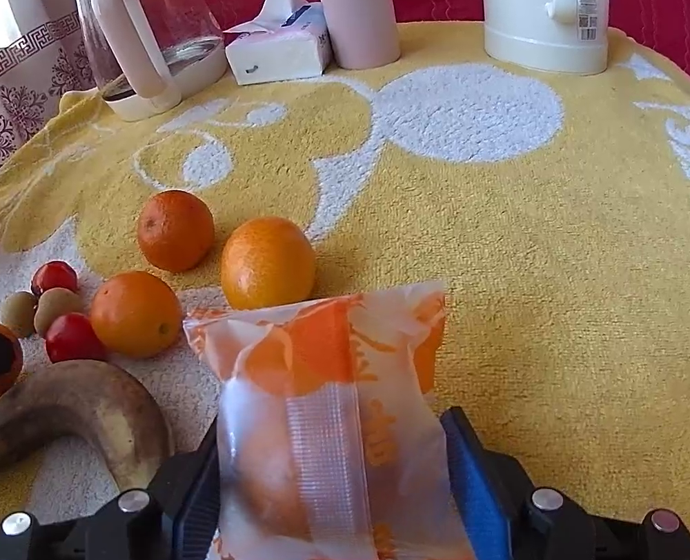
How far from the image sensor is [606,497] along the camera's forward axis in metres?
0.10

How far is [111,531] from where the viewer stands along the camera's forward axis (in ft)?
0.20

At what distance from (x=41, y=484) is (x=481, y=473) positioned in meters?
0.17

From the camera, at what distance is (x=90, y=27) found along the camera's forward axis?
0.33 metres

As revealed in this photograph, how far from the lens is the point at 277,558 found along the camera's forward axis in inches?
3.34

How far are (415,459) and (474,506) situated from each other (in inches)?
0.74

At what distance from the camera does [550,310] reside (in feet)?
0.48

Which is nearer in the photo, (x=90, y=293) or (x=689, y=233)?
(x=689, y=233)

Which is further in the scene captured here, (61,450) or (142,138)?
(142,138)

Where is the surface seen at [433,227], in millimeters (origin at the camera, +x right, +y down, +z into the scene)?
(40, -24, 189)

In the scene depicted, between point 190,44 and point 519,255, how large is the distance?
0.41m

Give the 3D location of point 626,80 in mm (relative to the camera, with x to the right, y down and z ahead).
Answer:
(250, -183, 288)

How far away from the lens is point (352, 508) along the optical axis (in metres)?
0.08

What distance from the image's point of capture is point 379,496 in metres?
0.09

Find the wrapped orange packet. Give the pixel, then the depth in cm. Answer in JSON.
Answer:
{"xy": [325, 426], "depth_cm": 8.9}

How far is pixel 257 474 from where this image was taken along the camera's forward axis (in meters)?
0.09

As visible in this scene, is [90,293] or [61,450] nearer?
[61,450]

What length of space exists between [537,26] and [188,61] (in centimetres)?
33.8
